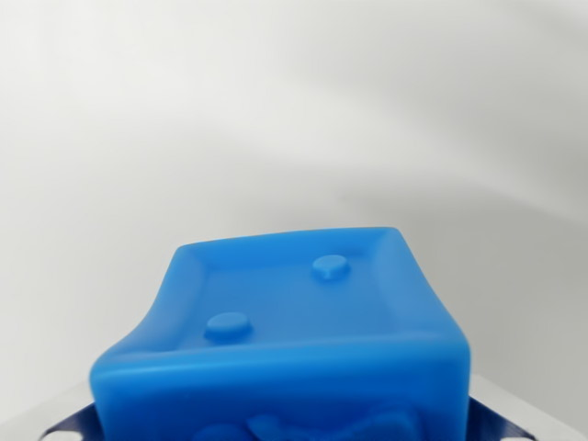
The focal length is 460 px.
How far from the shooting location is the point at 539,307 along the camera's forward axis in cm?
22.3

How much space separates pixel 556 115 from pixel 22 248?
24.4 cm

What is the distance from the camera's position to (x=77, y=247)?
0.705 feet

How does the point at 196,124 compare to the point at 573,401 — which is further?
the point at 573,401

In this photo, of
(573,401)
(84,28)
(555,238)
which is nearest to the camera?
(84,28)

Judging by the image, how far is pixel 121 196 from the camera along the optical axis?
0.209 metres

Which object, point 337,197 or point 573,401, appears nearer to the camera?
point 337,197

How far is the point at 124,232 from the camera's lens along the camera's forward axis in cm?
21.3

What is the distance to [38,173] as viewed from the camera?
0.675 feet

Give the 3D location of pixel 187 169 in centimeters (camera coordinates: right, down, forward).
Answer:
(-5.0, -2.3, 20.6)

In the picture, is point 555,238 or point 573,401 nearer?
point 555,238

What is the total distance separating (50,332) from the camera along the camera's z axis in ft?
0.743

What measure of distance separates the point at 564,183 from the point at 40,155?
230 millimetres

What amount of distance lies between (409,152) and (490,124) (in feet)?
0.117

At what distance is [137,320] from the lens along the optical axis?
0.738 ft

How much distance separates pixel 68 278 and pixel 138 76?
3.91 inches

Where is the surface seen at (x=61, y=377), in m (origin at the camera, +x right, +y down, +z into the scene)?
(-0.119, 0.077, 0.233)

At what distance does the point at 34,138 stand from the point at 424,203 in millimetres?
172

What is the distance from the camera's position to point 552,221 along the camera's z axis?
21.2 centimetres

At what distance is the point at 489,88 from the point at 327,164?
0.245ft

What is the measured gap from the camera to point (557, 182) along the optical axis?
0.207 meters

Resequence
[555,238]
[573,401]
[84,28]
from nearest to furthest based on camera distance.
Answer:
[84,28] < [555,238] < [573,401]

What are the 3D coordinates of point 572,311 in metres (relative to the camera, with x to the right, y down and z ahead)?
(0.130, 0.043, 0.224)
